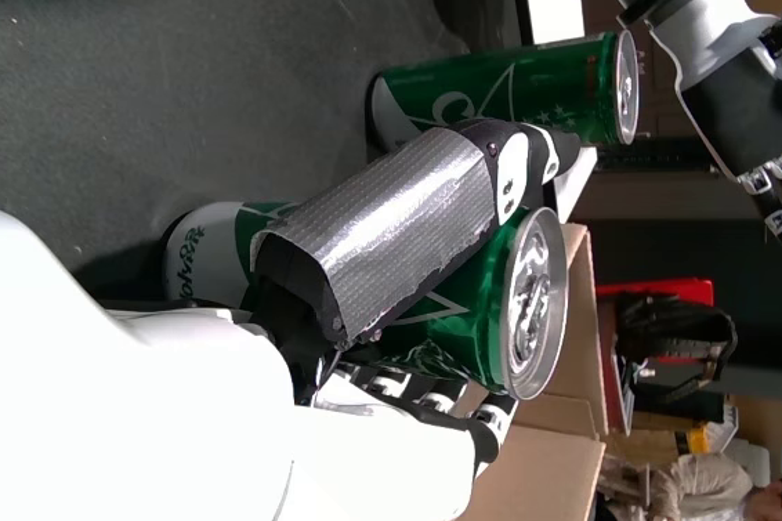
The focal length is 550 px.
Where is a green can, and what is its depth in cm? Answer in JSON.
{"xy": [572, 84], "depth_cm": 23.7}
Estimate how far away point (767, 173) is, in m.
0.401
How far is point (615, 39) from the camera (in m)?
0.234
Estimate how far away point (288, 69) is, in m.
0.241
